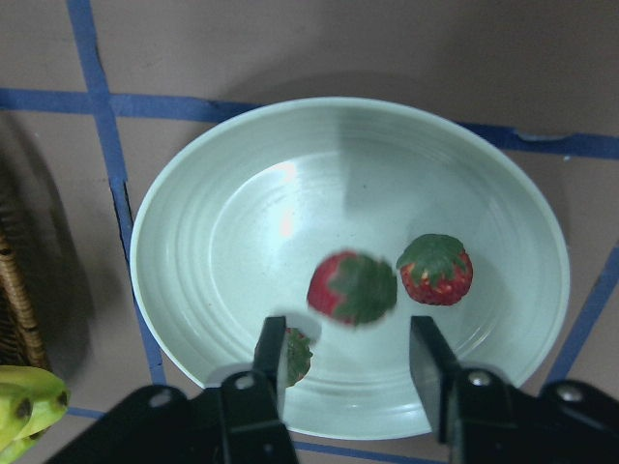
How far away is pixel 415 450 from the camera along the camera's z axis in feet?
1.009

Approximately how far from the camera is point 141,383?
0.986ft

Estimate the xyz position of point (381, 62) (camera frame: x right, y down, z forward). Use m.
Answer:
(0.024, -0.064, 0.171)

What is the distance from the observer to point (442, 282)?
186mm

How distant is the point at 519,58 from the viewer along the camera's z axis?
0.165m

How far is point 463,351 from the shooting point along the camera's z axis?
0.235m

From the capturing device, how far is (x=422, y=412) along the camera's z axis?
253 millimetres

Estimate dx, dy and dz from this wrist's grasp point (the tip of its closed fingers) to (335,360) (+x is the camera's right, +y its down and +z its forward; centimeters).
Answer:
(-0.1, 3.5, 9.7)

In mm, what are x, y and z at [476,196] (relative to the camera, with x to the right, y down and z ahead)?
(65, -14, 185)

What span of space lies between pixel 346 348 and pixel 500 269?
0.093 metres

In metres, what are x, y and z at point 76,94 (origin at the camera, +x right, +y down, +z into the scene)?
(-0.103, -0.058, 0.193)

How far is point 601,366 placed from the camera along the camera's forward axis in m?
0.245

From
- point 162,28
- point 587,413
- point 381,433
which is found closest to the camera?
point 587,413

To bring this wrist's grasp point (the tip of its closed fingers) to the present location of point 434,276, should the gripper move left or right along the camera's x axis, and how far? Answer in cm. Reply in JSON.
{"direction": "right", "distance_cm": 3.7}

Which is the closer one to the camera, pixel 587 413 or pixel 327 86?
pixel 587 413

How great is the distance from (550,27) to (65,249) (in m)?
0.247

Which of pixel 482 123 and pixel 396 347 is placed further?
pixel 396 347

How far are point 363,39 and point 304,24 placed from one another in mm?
22

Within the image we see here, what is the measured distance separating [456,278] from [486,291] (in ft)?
0.126

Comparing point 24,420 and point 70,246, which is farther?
point 70,246

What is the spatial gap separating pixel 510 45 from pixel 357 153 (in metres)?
0.067

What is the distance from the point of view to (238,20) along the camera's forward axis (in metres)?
0.169

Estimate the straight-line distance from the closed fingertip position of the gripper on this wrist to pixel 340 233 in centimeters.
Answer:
6.3

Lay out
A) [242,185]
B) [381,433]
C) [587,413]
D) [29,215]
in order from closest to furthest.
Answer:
[587,413]
[242,185]
[29,215]
[381,433]

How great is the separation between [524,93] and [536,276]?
0.079m

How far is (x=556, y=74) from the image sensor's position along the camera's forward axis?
0.547 ft

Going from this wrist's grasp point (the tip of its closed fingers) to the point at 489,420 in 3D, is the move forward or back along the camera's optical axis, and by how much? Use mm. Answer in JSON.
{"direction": "back", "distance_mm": 71}
